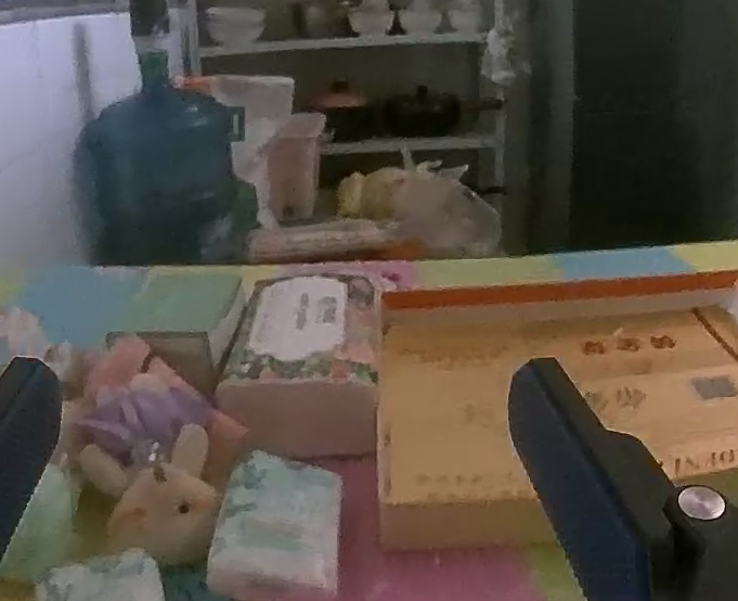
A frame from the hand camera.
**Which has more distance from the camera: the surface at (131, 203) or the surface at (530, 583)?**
surface at (131, 203)

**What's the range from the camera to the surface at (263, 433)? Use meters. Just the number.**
0.36

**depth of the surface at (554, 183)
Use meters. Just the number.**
2.17

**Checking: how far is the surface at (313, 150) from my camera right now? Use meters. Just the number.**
1.59

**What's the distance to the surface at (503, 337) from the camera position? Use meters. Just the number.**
0.48

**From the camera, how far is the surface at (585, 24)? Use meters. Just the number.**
1.83

